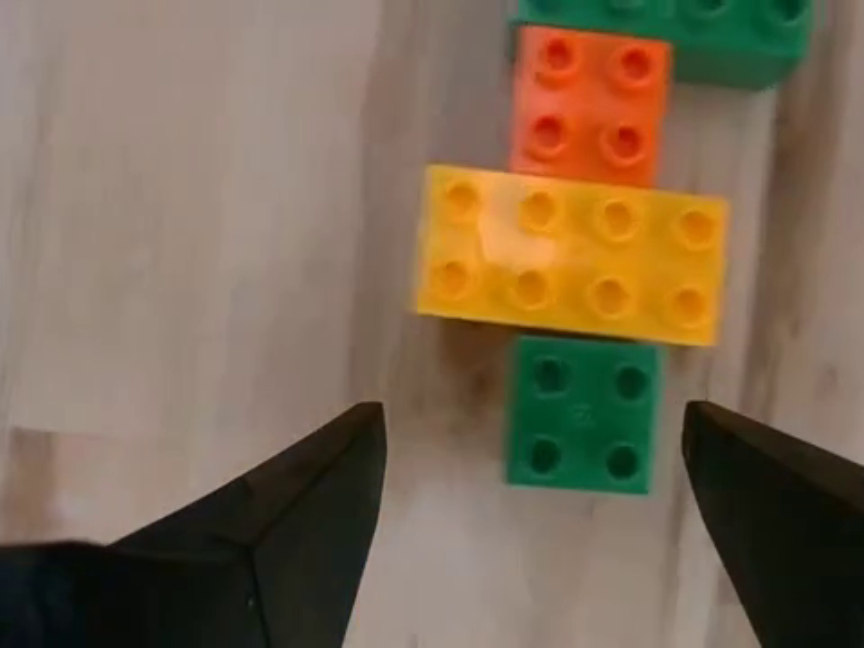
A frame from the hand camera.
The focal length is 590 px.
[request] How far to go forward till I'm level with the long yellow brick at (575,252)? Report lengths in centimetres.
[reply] 2.3 centimetres
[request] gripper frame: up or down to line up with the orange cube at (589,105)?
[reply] up
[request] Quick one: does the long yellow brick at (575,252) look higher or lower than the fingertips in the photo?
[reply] higher
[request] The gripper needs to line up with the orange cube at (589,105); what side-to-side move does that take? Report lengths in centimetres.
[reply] 1.1 centimetres right
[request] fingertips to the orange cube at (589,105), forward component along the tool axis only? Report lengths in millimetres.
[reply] 35 millimetres
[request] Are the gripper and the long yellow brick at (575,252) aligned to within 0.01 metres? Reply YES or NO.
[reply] NO
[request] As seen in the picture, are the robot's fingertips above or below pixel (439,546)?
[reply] above
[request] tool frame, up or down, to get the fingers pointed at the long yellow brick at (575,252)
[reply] up
